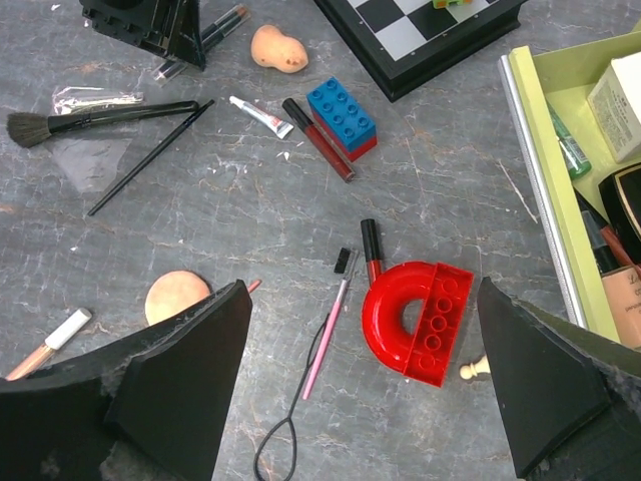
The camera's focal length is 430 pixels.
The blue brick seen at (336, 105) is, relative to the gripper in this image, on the left.
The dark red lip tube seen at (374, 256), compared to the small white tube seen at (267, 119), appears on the right side in the image.
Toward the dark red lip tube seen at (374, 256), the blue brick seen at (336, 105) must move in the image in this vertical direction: down.
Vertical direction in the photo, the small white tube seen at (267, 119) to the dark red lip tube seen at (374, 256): down.
